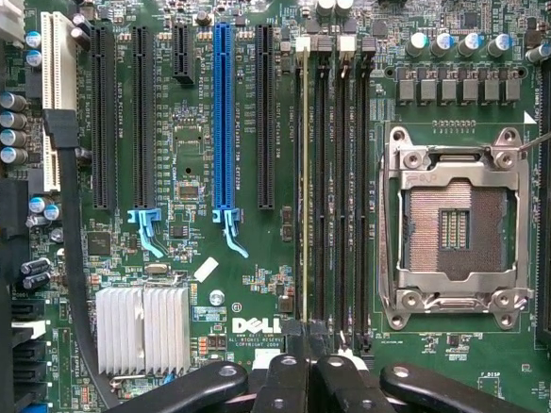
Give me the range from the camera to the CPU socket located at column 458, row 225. 18.6 centimetres.
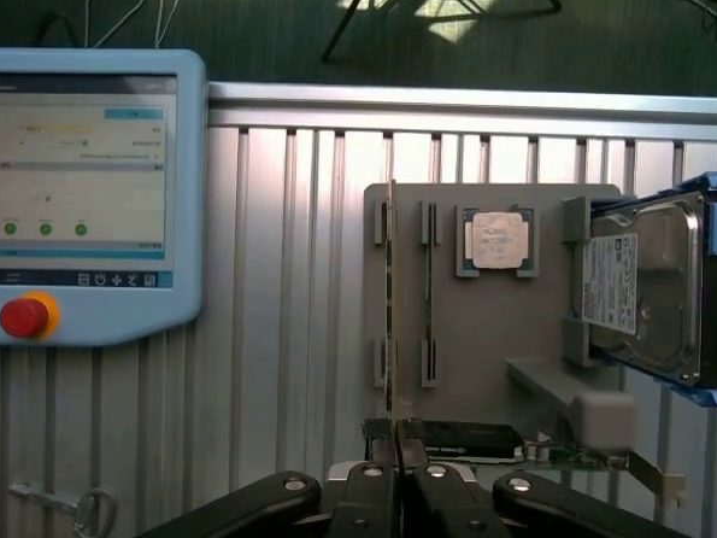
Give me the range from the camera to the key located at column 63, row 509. 39.7 centimetres.
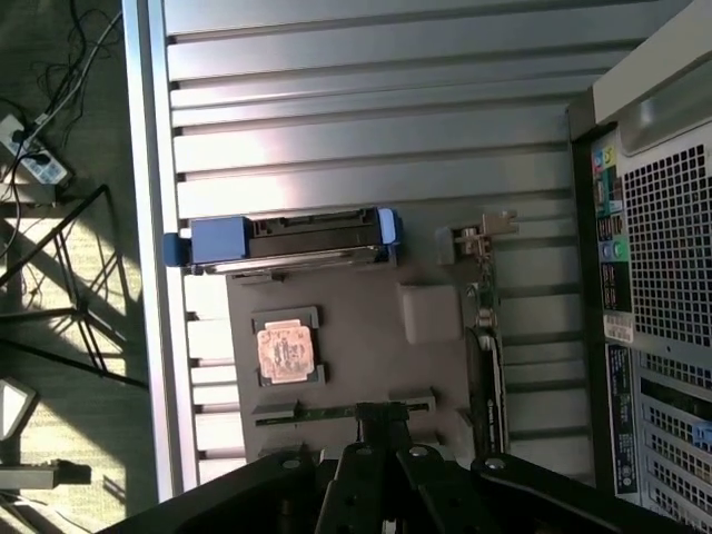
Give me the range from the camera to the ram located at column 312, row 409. 35.9 centimetres.
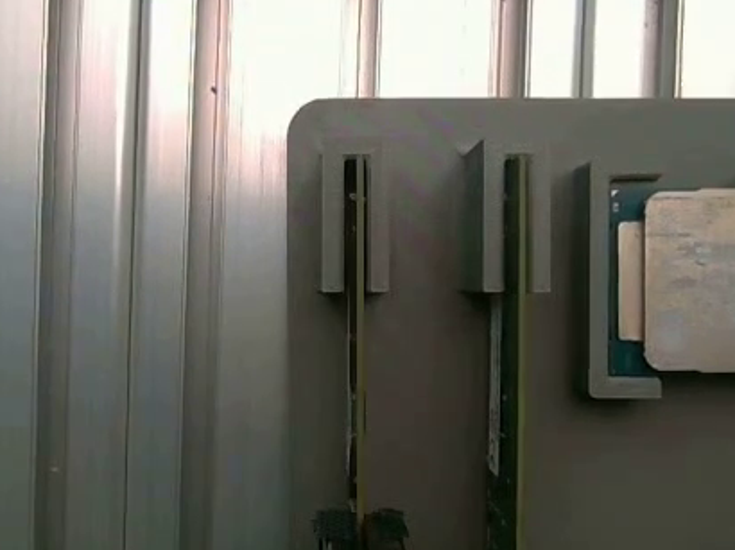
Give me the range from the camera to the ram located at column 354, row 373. 17.3 centimetres.
